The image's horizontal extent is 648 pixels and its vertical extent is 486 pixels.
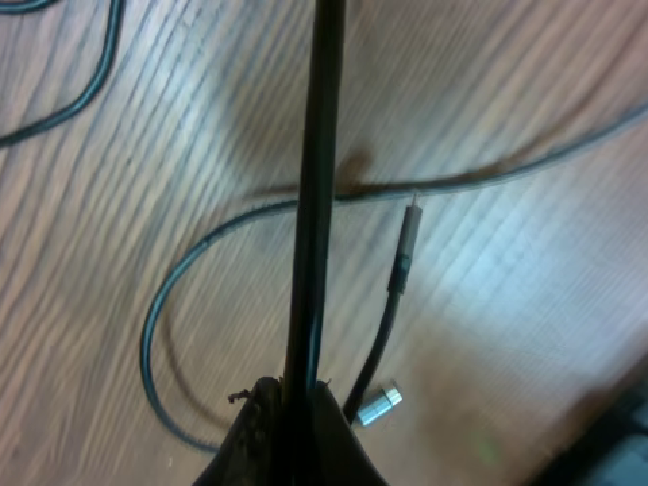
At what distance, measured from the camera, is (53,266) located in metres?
0.21

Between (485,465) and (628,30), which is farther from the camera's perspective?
(485,465)

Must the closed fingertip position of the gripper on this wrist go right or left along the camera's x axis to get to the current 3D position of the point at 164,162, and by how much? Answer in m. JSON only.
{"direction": "left", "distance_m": 0.069}

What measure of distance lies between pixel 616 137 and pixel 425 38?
0.351 feet

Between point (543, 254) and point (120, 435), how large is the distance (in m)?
0.26

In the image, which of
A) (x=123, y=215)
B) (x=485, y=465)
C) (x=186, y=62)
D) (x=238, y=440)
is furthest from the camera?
(x=485, y=465)

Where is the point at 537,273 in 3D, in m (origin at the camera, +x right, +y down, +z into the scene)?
(0.116, 0.016, 0.242)

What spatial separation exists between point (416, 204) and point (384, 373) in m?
0.10

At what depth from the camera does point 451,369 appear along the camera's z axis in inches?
10.36

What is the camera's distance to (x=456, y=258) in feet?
0.77

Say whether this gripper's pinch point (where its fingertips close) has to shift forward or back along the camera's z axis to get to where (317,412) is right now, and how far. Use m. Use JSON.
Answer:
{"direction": "back", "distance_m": 0.020}

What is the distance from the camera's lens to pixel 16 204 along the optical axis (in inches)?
7.77

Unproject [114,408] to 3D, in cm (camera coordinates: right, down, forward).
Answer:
(-12.3, 9.7, 25.0)

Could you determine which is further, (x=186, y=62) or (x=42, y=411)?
(x=42, y=411)

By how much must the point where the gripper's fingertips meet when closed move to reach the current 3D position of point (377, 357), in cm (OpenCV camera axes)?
(3.5, 3.1, 15.9)

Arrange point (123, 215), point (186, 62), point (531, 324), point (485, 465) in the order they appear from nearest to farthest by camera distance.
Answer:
1. point (186, 62)
2. point (123, 215)
3. point (531, 324)
4. point (485, 465)

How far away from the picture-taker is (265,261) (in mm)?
222

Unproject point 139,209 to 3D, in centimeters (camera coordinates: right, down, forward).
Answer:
(-8.8, -1.6, 20.5)

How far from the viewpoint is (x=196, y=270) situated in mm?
220

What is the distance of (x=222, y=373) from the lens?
0.811 feet

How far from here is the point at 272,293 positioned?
23.0 cm

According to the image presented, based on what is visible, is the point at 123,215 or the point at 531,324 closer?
the point at 123,215

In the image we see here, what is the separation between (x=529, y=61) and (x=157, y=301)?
0.693ft

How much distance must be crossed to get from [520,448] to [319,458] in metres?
0.29

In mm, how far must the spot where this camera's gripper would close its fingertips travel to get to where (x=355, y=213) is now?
133

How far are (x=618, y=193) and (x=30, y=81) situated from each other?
0.925ft

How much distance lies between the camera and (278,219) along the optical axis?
214mm
